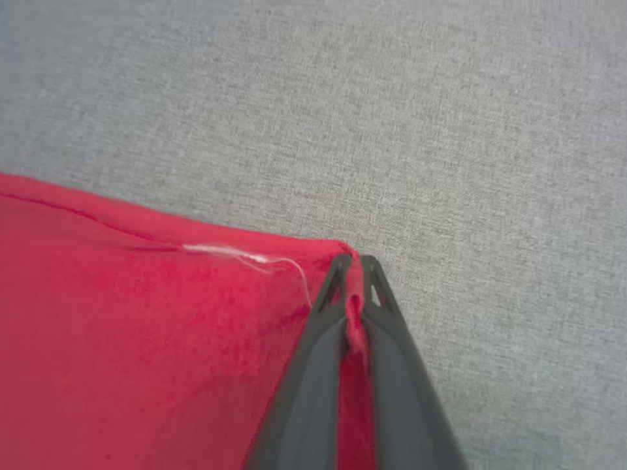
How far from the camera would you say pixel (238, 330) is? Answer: 0.110 m
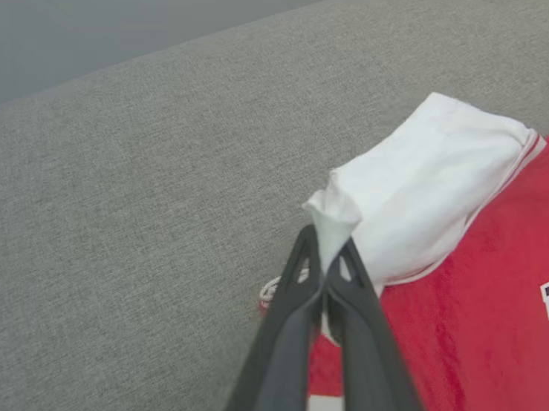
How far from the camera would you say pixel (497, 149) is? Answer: 0.135 m
